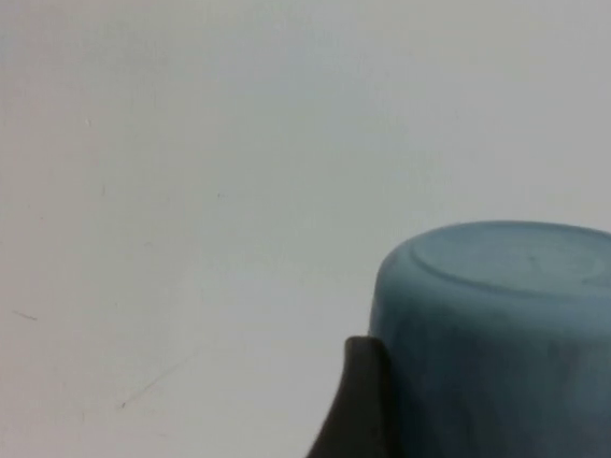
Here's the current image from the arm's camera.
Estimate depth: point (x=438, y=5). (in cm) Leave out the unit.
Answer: 50.0
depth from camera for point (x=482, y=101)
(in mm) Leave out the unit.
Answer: 515
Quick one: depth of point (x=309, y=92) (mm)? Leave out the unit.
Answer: 520
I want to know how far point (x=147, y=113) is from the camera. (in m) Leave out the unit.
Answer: 0.530
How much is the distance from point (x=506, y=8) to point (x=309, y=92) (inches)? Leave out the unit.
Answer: 6.4
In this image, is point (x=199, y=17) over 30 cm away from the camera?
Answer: yes
